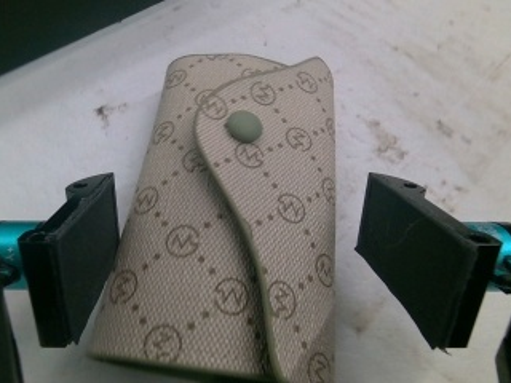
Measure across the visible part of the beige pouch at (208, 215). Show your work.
True size ≈ 5.3 cm
Opposite edges: (131, 212), (332, 221)
Apparent size = √((332 - 131)² + (221 - 212)²) = 201 px
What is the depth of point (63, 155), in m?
0.125
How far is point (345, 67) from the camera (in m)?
0.162
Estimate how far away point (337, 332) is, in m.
0.104
